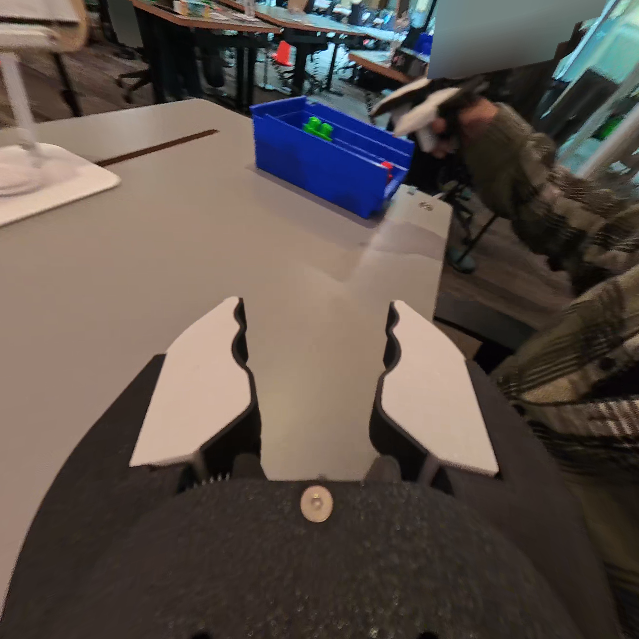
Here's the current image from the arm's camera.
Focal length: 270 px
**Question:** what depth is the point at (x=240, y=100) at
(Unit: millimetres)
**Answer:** roughly 2815 mm

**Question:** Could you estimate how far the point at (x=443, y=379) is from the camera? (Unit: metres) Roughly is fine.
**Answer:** roughly 0.08 m

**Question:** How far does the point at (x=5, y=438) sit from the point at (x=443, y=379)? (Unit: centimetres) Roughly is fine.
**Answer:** roughly 30 cm

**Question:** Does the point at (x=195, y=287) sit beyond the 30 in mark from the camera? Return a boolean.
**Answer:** false

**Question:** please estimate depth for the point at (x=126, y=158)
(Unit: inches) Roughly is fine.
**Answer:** roughly 19 in

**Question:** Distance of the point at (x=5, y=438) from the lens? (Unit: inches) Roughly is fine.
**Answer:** roughly 8 in

